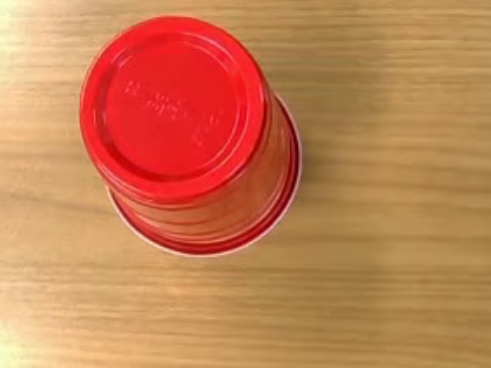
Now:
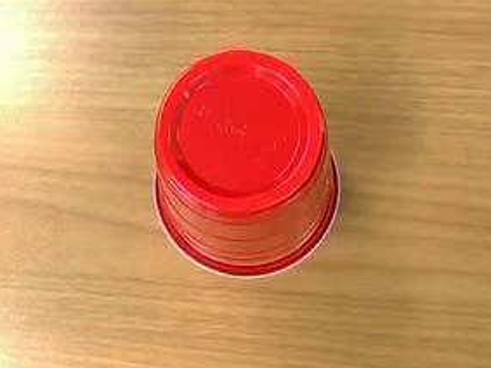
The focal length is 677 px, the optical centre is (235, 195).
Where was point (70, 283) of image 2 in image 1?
[20, 272]
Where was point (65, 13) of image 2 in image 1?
out of view
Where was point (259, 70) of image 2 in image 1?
[190, 37]
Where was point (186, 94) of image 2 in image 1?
[111, 68]
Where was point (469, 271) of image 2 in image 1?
[442, 236]
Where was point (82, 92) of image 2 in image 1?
[20, 66]
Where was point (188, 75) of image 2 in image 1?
[113, 47]
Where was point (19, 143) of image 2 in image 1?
out of view
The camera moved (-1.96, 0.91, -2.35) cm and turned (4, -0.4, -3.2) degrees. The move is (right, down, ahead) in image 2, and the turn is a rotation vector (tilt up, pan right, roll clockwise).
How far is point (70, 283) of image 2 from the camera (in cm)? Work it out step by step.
Match in image 1: (20, 272)
Lens distortion: small
With the camera's turn undone = (20, 272) rotated by (-4, 0.4, 3.2) degrees = (18, 308)
Shift in x = 18 - 70 = -52 px
Pixels from centre = 18 - 235 = -217 px
Depth = (focal length · move right - pixels from centre · move ahead) / shift = (677 · (-1.96) - (-217) · (-2.35)) / (-52) = (-1326.92 - 509.95) / (-52) = -1836.87 / (-52) = 35.3 cm
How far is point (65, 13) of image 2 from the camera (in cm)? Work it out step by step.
Match in image 1: out of view, so can't triangulate
Depth ≈ 38.1 cm
